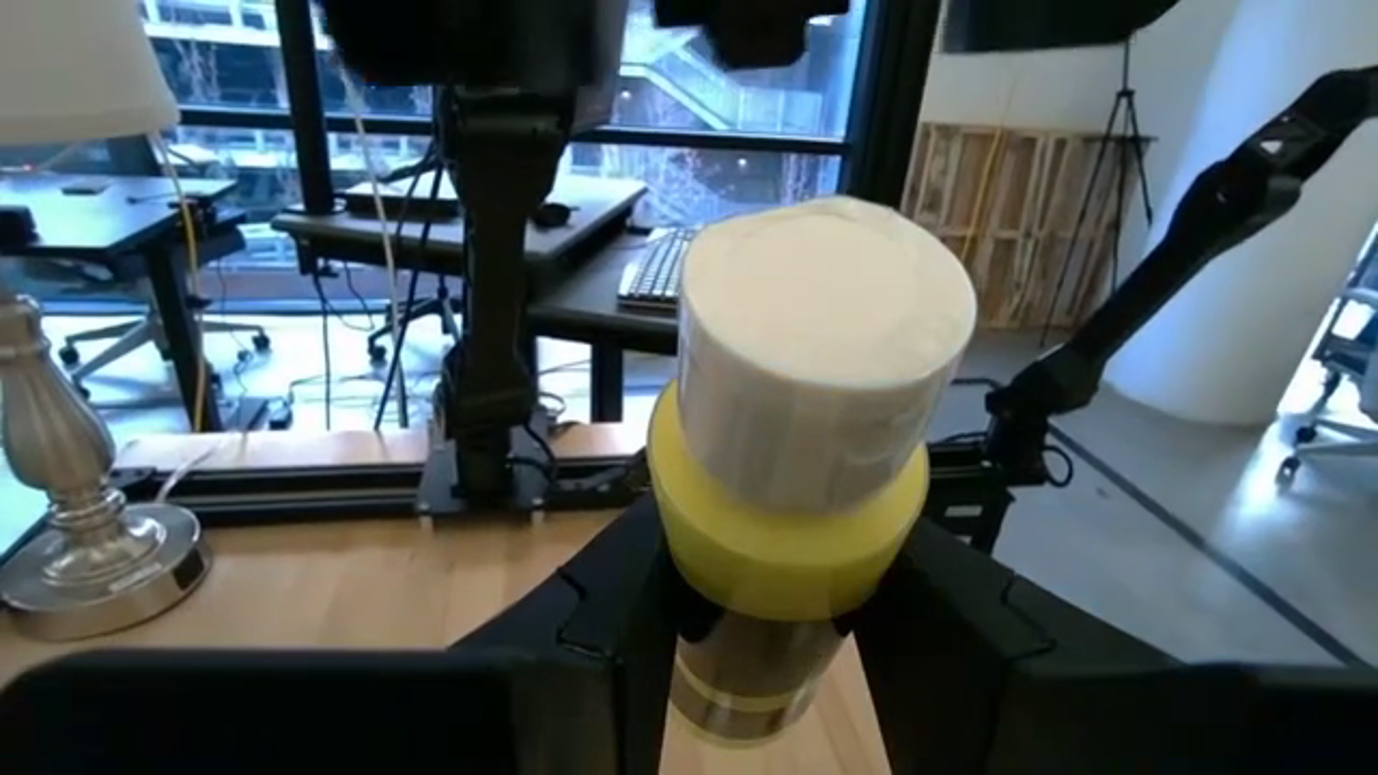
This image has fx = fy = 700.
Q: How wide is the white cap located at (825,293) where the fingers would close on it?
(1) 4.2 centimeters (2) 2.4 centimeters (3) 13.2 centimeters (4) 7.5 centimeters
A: (2) 2.4 centimeters
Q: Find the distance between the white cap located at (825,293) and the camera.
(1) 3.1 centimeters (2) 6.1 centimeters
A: (2) 6.1 centimeters
